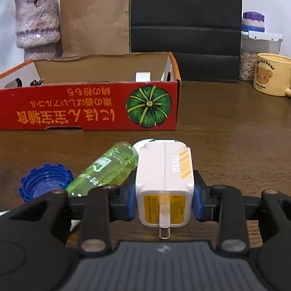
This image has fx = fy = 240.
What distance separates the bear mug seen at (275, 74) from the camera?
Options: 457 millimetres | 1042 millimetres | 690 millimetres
457 millimetres
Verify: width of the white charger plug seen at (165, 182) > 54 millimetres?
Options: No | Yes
No
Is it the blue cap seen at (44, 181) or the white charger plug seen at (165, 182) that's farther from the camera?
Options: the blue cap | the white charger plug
the blue cap
